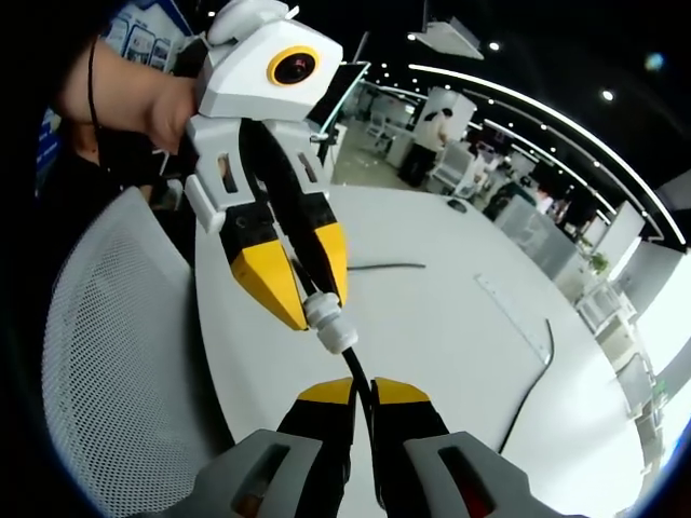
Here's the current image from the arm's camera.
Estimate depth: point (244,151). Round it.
Point (244,151) sits about 11 cm away.
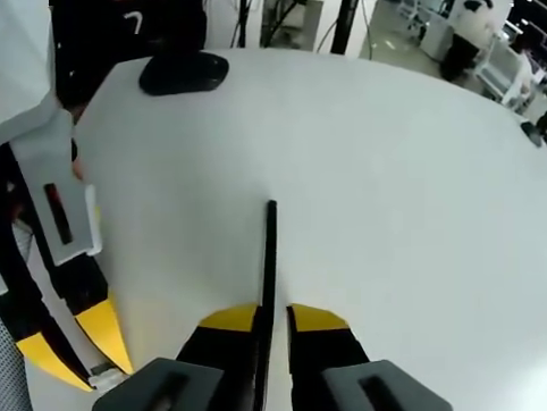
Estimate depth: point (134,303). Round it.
Point (134,303) sits about 12 cm away.
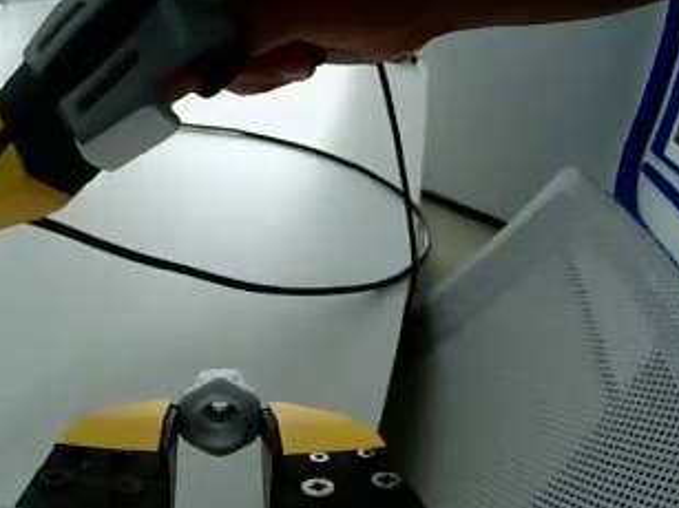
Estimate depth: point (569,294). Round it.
Point (569,294) sits about 28 cm away.
